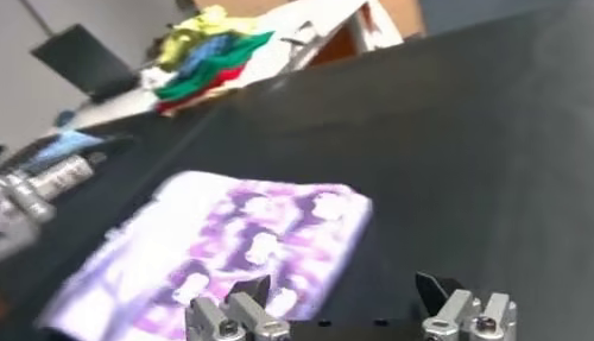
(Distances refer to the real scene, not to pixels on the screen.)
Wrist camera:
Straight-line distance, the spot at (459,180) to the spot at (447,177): 0.011 meters.
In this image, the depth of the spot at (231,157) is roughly 0.548 meters.
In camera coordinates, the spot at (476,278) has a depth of 0.221 meters.
